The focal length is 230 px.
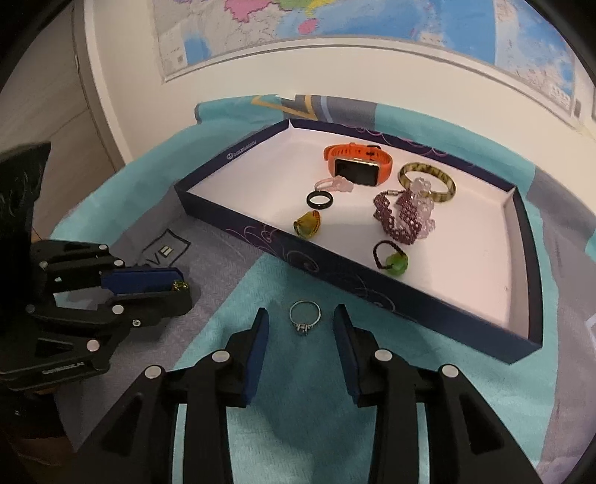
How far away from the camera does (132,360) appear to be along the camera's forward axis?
0.113 meters

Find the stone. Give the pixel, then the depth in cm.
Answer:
(180,285), 13.7 cm

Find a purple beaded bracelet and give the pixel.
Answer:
(400, 220)

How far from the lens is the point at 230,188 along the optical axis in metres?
0.217

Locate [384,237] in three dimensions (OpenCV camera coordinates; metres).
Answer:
(0.063, -0.015, 0.159)

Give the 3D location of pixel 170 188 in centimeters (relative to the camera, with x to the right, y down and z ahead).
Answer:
(-15.9, -8.4, 23.9)

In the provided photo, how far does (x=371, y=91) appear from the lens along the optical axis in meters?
0.263

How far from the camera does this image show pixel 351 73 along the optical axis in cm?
25.7

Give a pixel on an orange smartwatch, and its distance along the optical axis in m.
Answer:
(357, 164), 0.186 m

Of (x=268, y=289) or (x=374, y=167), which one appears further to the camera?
(x=374, y=167)

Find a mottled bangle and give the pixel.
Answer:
(443, 178)

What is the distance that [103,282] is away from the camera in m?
0.109

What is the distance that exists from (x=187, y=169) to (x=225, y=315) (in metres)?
0.229

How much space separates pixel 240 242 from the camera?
0.172 metres

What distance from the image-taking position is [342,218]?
175 millimetres

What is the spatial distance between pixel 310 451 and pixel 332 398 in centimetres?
3.1

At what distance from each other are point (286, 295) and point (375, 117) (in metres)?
0.289

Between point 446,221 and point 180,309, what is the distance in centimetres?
21.4

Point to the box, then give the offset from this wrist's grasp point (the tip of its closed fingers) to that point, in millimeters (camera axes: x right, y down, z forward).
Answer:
(335, 268), offset (19, -30, -5)

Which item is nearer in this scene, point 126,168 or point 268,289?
point 268,289

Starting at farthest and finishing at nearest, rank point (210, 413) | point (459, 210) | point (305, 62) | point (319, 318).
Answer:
1. point (305, 62)
2. point (459, 210)
3. point (319, 318)
4. point (210, 413)

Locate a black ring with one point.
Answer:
(320, 200)

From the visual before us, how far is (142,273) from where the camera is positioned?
0.126 m
